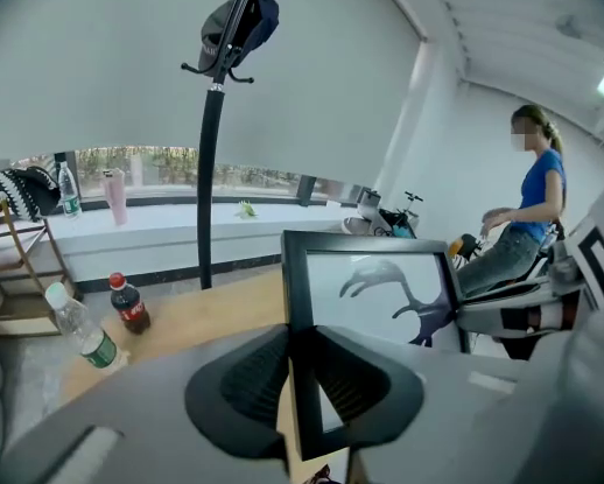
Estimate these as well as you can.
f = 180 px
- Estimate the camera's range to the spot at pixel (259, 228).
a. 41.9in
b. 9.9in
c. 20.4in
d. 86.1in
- a. 41.9in
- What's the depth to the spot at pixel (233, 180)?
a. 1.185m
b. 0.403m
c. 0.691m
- a. 1.185m
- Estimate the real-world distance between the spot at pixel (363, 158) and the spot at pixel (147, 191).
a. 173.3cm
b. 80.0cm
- a. 173.3cm
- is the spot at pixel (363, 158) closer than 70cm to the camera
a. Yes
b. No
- b. No
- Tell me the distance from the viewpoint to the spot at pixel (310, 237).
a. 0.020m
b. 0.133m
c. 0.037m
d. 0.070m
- b. 0.133m
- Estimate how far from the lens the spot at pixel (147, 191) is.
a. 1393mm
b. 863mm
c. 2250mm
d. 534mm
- b. 863mm
